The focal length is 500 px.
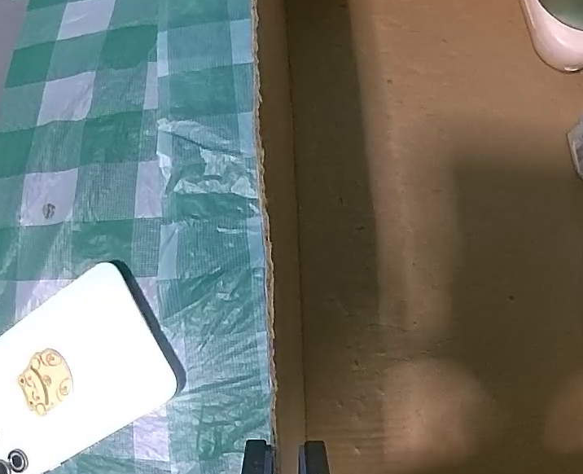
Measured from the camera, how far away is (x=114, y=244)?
237 millimetres

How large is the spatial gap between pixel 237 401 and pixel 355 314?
6.7 centimetres

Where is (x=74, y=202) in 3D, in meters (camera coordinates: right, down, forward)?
(-0.112, -0.021, 0.244)

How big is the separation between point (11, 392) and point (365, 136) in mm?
221

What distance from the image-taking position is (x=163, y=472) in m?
0.212

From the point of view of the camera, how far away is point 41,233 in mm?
242

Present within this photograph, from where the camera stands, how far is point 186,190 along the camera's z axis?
0.785 feet

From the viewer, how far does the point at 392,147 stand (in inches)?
9.24

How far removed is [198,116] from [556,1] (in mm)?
192

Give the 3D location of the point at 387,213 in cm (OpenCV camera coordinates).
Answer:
(4.4, -1.1, 22.8)

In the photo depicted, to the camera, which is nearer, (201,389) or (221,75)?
(201,389)

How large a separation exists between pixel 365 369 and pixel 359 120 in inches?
4.66

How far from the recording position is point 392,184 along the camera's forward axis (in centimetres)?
23.1

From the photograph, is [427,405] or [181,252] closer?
[427,405]

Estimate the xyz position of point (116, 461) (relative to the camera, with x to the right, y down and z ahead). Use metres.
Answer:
(-0.086, 0.107, 0.215)

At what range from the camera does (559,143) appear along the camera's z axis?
9.05 inches

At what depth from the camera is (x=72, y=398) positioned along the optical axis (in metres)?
0.219

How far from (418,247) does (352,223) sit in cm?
3.2

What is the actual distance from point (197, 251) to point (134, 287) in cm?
3.5

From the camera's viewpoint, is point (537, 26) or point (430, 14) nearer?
point (537, 26)

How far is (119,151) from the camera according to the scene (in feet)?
0.811
